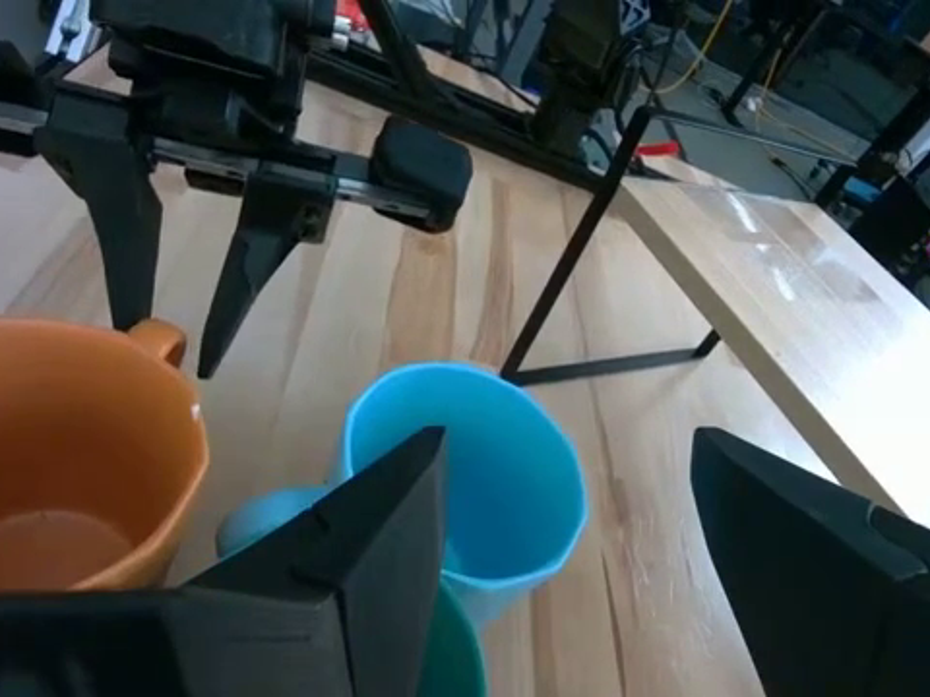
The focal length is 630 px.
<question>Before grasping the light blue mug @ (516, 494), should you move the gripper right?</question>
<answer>no</answer>
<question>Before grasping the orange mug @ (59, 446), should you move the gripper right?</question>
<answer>no</answer>
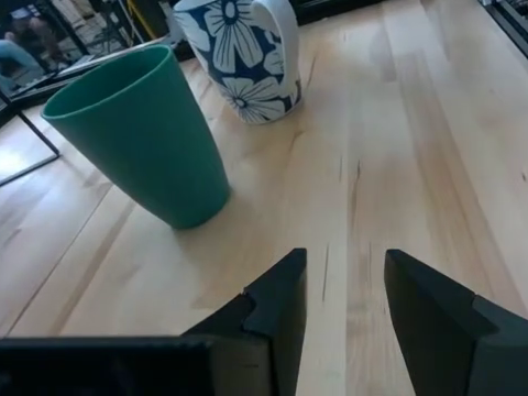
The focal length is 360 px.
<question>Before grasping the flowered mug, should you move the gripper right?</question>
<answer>no</answer>
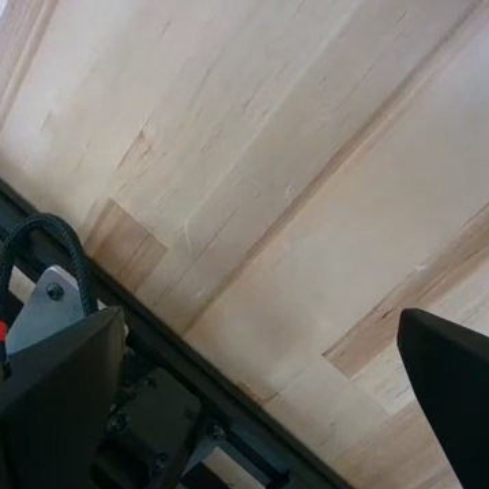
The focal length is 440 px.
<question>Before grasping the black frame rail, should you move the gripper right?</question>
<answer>yes</answer>
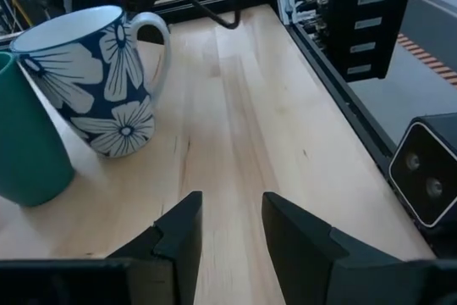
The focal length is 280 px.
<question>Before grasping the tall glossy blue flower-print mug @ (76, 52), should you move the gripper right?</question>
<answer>no</answer>
